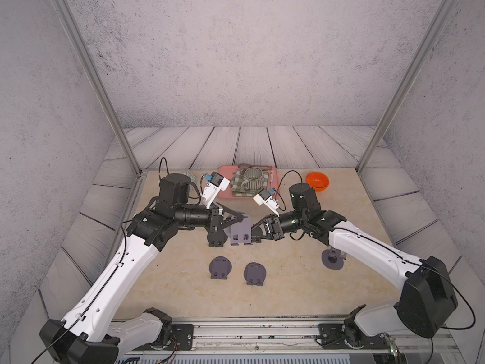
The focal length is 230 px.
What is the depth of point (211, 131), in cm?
109.9
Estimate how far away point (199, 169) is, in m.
1.27
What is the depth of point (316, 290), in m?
0.85
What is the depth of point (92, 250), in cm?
87.7
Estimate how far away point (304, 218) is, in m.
0.63
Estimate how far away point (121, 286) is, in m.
0.42
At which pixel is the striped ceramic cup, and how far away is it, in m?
(254, 181), 1.081 m
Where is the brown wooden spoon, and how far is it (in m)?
(244, 165), 1.240 m
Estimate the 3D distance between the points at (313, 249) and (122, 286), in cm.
73.9
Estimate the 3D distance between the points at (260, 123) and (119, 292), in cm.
87.1
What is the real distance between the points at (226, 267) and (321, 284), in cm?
35.5
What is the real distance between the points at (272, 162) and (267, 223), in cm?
63.5
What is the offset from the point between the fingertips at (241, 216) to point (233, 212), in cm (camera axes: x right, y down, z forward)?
-2.2, -1.4, -1.8
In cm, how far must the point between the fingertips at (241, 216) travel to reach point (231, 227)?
3.9
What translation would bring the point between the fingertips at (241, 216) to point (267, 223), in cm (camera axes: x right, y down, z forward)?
7.4, 2.1, 2.7
